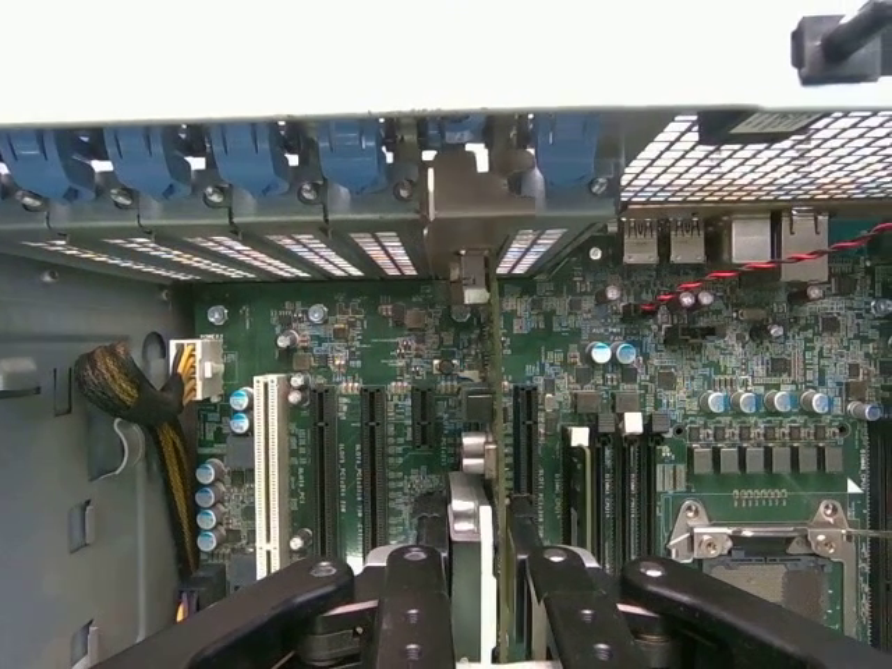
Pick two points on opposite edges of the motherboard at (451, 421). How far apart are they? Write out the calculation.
Actual size ≈ 27.6 cm
Endpoints: (200, 407), (875, 445)
Size in pixels = √((875 - 200)² + (445 - 407)²) = 676 px
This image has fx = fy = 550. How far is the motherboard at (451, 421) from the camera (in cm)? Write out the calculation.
Depth = focal length · actual size / size in pixels = 550 · 27.6 / 676 = 22.5 cm
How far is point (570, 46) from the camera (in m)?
0.074
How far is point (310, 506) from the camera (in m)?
0.223
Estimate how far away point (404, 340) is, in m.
0.225
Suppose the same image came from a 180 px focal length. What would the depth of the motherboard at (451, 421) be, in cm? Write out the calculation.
Depth = focal length · actual size / size in pixels = 180 · 27.6 / 676 = 7.3 cm
